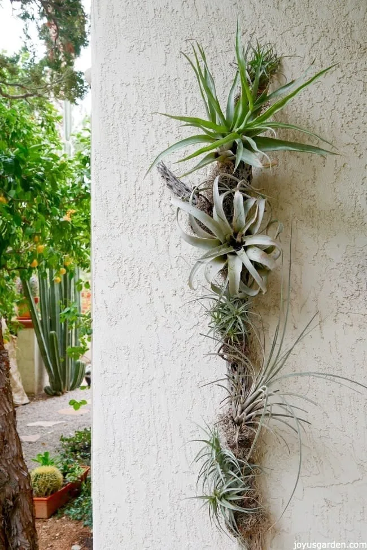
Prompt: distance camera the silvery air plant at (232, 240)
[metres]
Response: 1.20 m

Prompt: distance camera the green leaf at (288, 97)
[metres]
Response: 1.15 m

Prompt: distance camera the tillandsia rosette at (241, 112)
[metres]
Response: 1.19 m

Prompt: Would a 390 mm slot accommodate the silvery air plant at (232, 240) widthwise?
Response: Yep

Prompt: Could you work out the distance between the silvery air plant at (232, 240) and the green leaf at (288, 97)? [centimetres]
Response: 30 cm

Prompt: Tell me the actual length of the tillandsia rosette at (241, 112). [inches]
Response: 17 in

